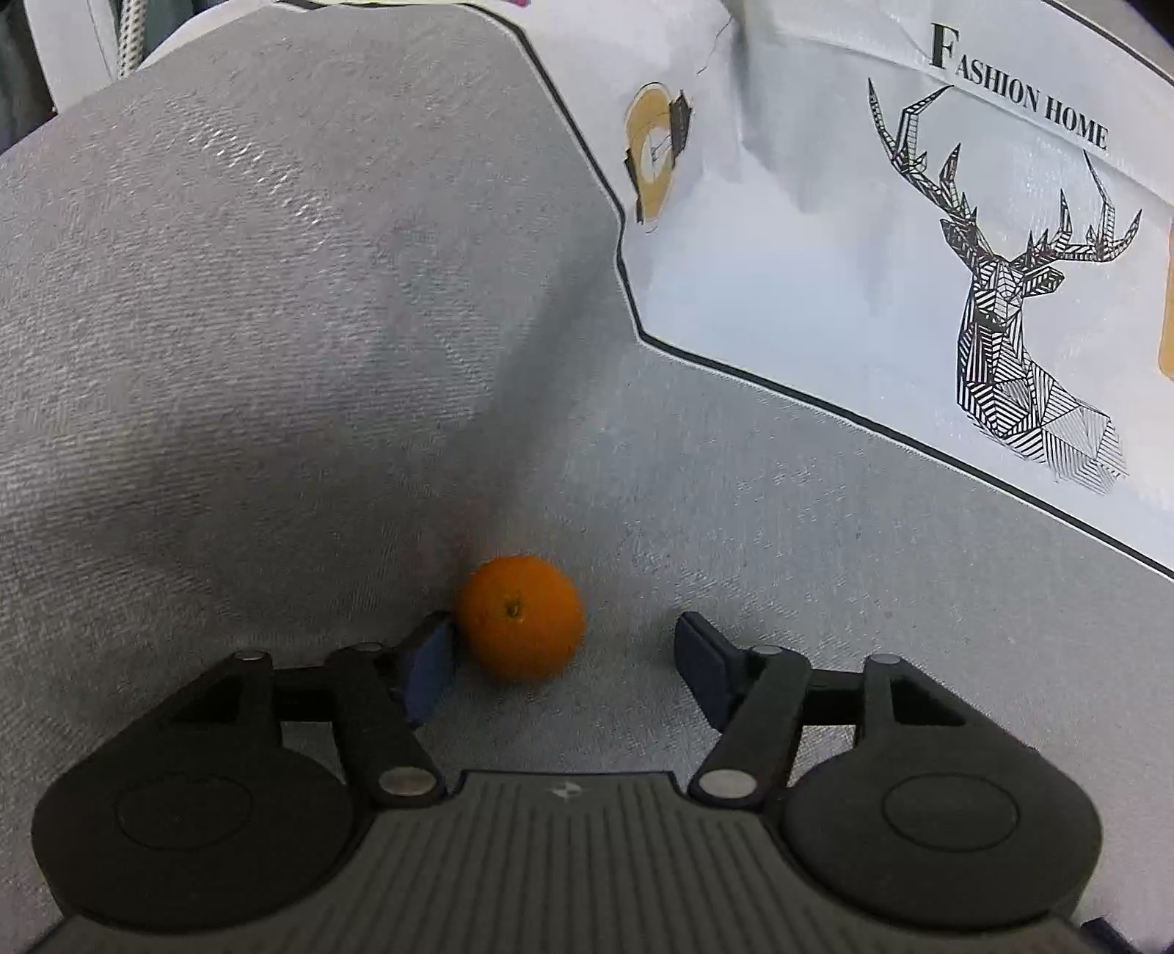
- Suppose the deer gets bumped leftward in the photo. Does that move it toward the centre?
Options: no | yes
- yes
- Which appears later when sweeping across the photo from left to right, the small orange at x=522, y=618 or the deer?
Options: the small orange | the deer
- the deer
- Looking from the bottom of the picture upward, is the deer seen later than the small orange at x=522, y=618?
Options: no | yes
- yes
